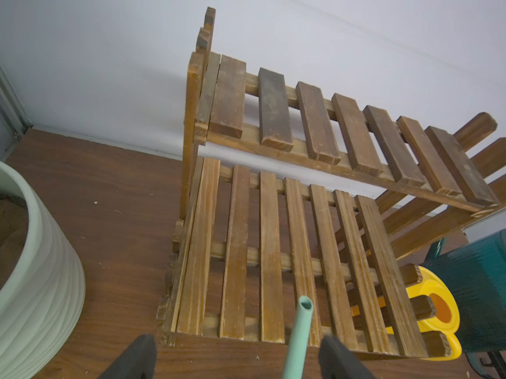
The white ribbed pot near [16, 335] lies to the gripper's left.
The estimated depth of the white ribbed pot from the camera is eighteen centimetres.
